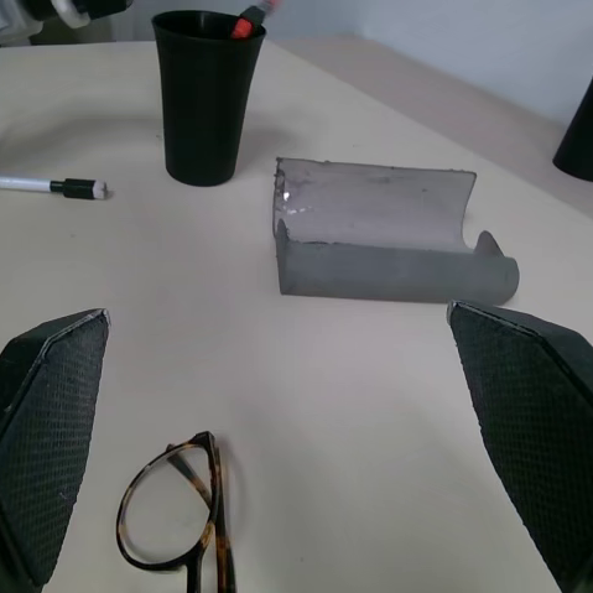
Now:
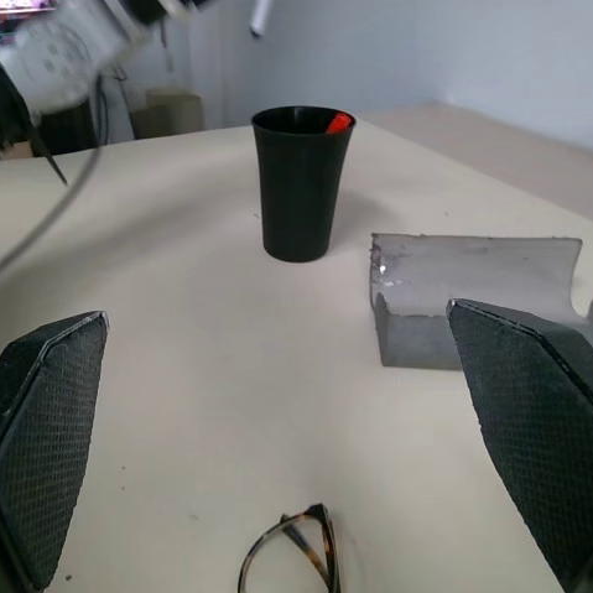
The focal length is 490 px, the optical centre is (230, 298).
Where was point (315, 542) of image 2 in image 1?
[200, 470]
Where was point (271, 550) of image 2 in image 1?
[155, 480]
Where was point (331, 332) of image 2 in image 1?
[231, 259]
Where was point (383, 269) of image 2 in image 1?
[286, 195]
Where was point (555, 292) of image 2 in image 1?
[449, 226]
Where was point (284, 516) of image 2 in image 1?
[169, 446]
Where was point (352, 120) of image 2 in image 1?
[262, 30]
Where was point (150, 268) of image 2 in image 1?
[38, 187]
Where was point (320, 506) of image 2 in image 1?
[206, 435]
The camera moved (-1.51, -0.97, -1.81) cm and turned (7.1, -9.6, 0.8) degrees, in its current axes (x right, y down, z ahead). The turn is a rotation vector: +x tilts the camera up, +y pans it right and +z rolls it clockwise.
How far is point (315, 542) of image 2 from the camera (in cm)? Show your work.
In image 1: (200, 470)
Lens distortion: small
Corrected for the turn = (200, 470) rotated by (-7.1, 9.6, -0.8) degrees = (286, 543)
Shift in x = 286 - 315 = -29 px
Pixels from centre = 286 - 230 = 56 px
Depth = (focal length * move right - pixels from centre * move ahead) / shift = (490 * (-1.51) - 56 * (-1.81)) / (-29) = (-739.9 - (-101.36)) / (-29) = -638.54 / (-29) = 22.0 cm
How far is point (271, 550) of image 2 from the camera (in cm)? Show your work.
In image 1: (155, 480)
Lens distortion: small
Corrected for the turn = (155, 480) rotated by (-7.1, 9.6, -0.8) degrees = (239, 551)
Shift in x = 239 - 271 = -32 px
Pixels from centre = 239 - 230 = 9 px
Depth = (focal length * move right - pixels from centre * move ahead) / shift = (490 * (-1.51) - 9 * (-1.81)) / (-32) = (-739.9 - (-16.29)) / (-32) = -723.61 / (-32) = 22.6 cm
